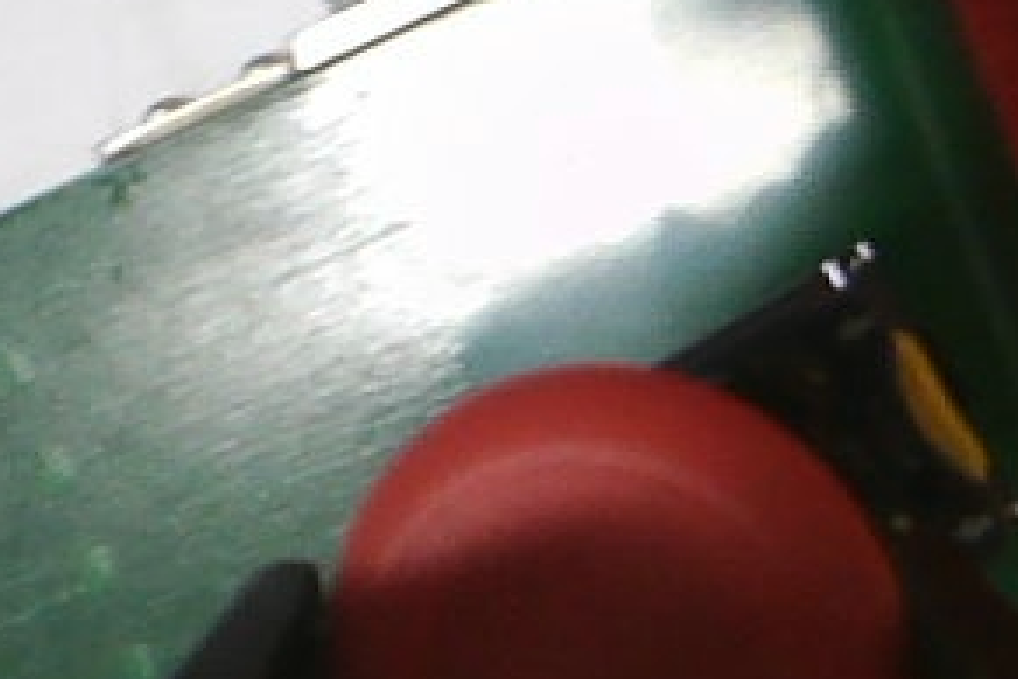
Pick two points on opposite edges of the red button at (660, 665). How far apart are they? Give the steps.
True size ≈ 3.5 cm
Edge pixels: (337, 665), (904, 665)
Size in the image = 904 - 337 = 567 px
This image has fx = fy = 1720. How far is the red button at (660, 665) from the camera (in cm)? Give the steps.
Depth = focal length × true size / size in the image = 1720 × 3.5 / 567 = 10.6 cm
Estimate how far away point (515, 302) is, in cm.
21.9
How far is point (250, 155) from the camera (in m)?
0.225
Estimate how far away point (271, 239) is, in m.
0.226
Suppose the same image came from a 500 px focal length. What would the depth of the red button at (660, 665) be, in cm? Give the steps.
Depth = focal length × true size / size in the image = 500 × 3.5 / 567 = 3.1 cm
